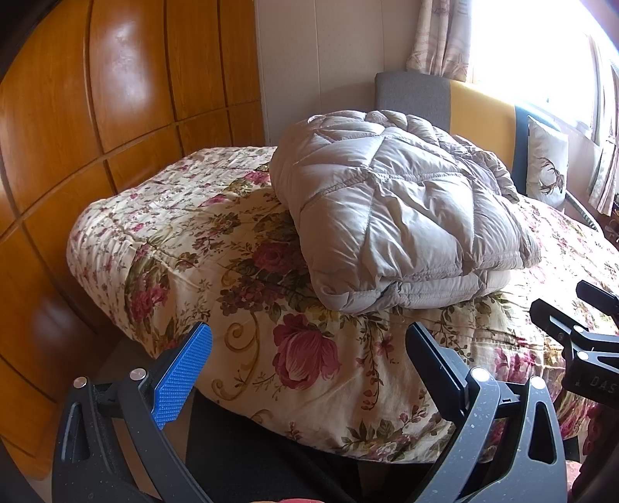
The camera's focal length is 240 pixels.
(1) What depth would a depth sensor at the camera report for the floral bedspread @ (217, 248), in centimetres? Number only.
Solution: 29.6
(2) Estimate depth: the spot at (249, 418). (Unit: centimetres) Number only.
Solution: 17.0
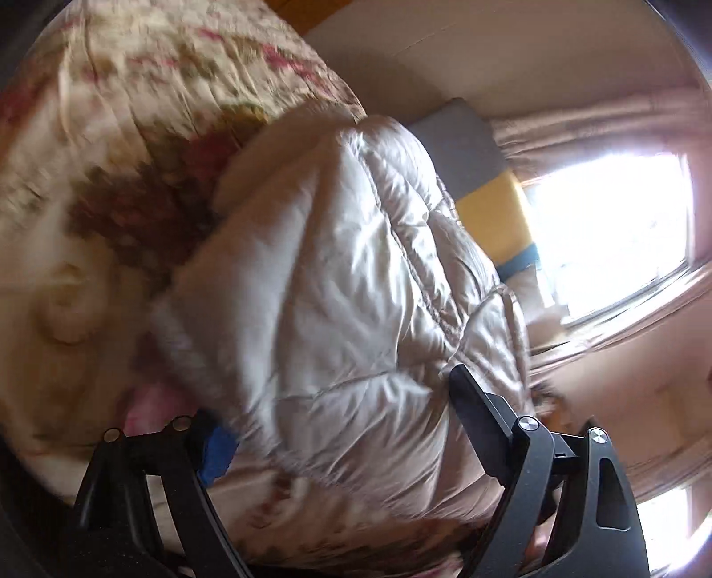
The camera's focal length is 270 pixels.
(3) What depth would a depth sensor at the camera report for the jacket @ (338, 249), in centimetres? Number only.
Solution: 8.7
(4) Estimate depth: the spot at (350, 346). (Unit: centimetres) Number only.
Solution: 8.8
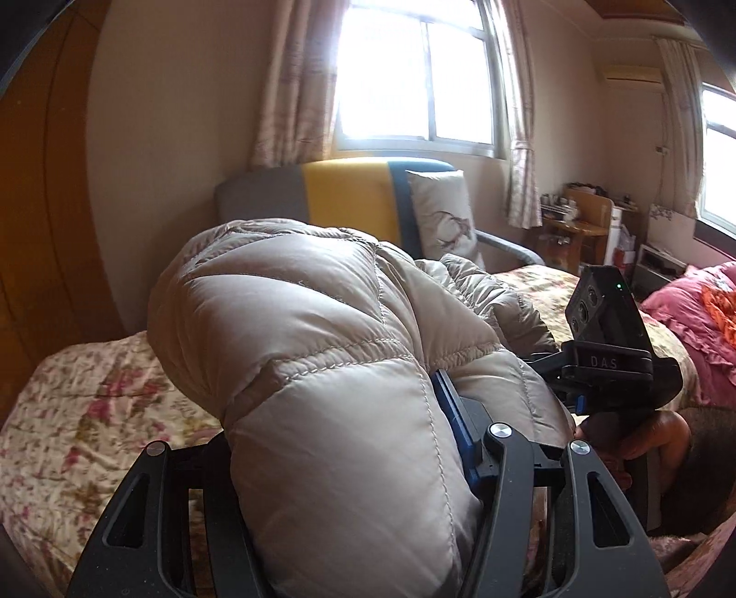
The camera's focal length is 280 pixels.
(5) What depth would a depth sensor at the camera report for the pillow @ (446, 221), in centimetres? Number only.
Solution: 114.5
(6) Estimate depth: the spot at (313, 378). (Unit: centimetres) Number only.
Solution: 6.9
